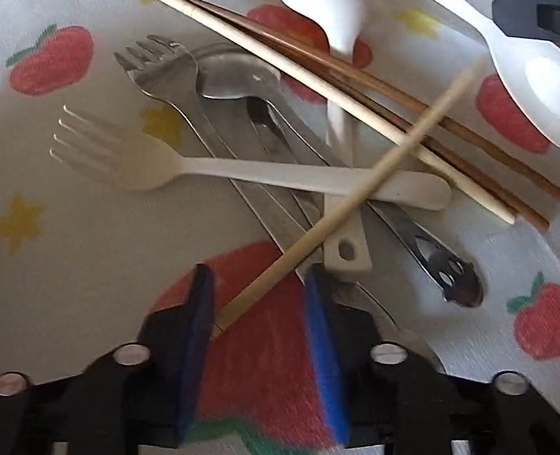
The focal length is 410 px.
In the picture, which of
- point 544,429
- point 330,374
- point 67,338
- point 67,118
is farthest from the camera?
point 67,118

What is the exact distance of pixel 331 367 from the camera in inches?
3.25

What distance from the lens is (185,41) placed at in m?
0.181

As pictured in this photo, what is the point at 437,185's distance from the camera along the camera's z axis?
15.2 centimetres

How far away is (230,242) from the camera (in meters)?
0.147

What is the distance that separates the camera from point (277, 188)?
15.6 cm

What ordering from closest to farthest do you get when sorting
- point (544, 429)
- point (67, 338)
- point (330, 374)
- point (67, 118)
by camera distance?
point (544, 429)
point (330, 374)
point (67, 338)
point (67, 118)

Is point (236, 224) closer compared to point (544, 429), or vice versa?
point (544, 429)

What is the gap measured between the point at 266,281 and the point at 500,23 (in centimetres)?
12.9

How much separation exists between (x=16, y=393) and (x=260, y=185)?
11.3cm

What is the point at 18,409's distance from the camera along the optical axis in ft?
0.199

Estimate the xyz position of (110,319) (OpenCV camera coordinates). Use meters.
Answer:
(-0.058, 0.033, 0.133)

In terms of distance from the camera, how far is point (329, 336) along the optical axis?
9.0 centimetres

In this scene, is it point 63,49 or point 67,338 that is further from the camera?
point 63,49

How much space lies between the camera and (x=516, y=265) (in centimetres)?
15.0

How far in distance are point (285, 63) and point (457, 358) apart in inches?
5.27

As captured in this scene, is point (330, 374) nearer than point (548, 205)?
Yes

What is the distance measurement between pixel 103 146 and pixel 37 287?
6.4 centimetres

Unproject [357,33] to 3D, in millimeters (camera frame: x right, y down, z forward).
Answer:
(36, -87, 169)

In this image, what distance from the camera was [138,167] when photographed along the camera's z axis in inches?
6.10

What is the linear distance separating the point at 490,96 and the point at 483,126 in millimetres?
22

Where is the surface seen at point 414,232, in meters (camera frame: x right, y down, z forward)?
(0.051, 0.003, 0.151)

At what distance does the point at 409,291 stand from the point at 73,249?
12.5 centimetres
